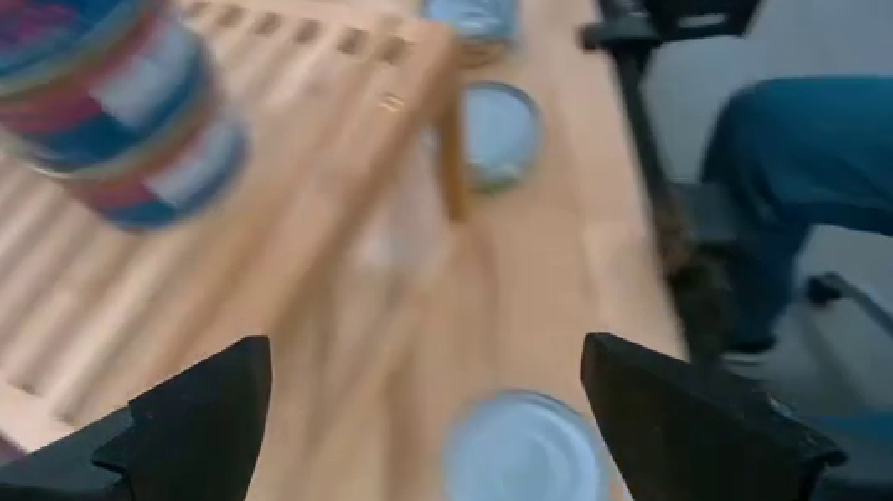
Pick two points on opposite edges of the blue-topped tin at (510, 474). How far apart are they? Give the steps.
Physical size ≈ 8.5 cm
Endpoints: (444, 474), (609, 474)
Size in pixels = 609 - 444 = 165 px
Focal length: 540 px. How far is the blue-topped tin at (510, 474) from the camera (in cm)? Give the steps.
Distance from the camera = focal length × physical size / size in pixels = 540 × 8.5 / 165 = 27.8 cm
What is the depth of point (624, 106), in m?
0.432
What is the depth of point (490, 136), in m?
0.400
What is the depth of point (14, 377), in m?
0.214
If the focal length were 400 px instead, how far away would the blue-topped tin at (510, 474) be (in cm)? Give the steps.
Distance from the camera = focal length × physical size / size in pixels = 400 × 8.5 / 165 = 20.6 cm
